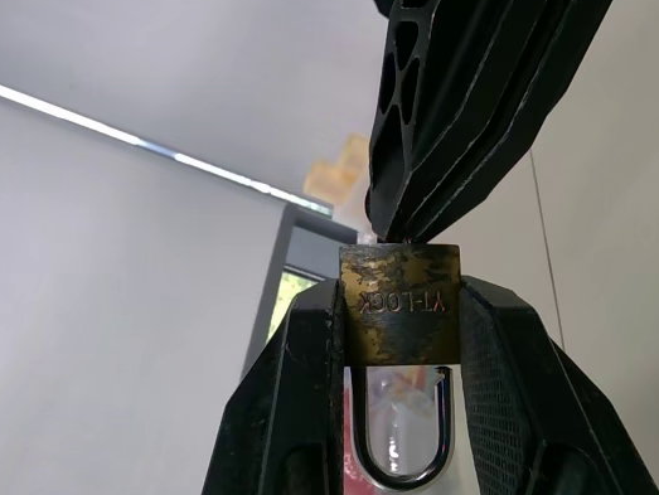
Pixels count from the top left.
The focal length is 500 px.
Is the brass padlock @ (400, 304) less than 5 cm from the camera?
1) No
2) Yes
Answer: 1
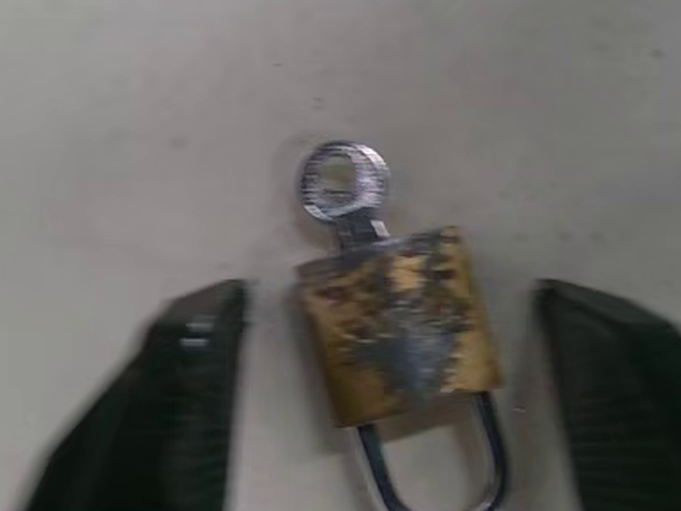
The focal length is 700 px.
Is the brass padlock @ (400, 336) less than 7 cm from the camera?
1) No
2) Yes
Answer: 1
